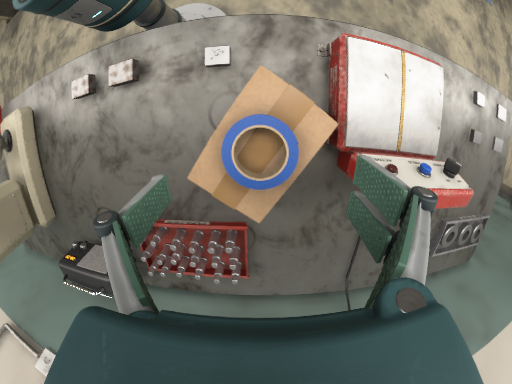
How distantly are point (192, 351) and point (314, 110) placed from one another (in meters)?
0.32

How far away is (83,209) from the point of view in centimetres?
50.2

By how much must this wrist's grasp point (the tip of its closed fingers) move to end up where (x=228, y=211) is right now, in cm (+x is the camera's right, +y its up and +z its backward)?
(-6.9, -5.0, -30.9)

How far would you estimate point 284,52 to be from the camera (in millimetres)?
345

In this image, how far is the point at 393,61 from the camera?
26.5 cm

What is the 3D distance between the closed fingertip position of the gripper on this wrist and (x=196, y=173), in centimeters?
19.0

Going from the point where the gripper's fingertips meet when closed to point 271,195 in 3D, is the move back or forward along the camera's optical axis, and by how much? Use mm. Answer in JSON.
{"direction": "forward", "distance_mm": 170}

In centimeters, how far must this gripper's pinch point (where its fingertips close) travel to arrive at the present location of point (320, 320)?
13.7

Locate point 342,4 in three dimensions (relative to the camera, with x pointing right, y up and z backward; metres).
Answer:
(0.555, 1.202, -0.862)

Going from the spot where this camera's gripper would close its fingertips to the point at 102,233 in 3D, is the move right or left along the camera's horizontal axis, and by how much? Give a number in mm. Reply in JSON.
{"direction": "left", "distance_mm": 98}

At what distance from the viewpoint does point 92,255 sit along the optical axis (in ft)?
1.54

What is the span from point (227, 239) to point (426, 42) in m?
1.86

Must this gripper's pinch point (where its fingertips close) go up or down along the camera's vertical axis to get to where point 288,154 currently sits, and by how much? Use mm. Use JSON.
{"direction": "up", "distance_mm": 50}

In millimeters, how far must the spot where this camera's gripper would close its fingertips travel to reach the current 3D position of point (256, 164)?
155

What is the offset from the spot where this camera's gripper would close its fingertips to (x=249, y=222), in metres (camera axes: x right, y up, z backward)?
(-0.020, -0.077, -0.320)

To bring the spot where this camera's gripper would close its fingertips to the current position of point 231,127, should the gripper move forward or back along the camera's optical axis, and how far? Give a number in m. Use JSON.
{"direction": "forward", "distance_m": 0.104}

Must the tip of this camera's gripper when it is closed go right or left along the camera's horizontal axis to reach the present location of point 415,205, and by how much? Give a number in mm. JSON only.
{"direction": "right", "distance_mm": 79}

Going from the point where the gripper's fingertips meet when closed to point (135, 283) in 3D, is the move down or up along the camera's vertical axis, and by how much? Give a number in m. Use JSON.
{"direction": "down", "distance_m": 0.041}

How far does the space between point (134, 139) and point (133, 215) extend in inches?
15.30

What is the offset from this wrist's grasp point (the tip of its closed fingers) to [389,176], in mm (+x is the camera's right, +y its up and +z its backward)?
(85, 6, 57)
